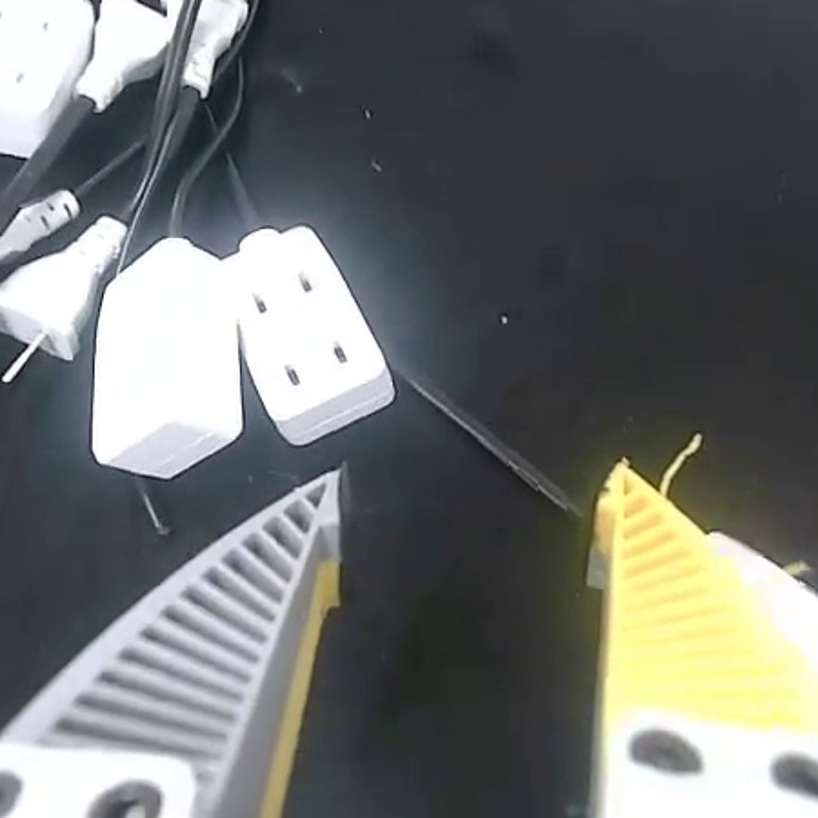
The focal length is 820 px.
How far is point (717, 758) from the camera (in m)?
0.073
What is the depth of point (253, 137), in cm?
26.7
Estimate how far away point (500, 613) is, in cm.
20.8
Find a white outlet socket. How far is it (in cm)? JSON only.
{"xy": [313, 333], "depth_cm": 19.7}
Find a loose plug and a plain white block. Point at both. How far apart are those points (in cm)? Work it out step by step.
Loose plug: pixel (33, 304), depth ≈ 19.9 cm
Plain white block: pixel (166, 359), depth ≈ 18.5 cm
Offset in the image plane ≈ 3.8 cm
Depth offset = 19.9 - 18.5 = 1.4 cm
Distance = sqrt(offset in the image plane^2 + depth offset^2) = sqrt(3.8^2 + 1.4^2) = 4.0 cm
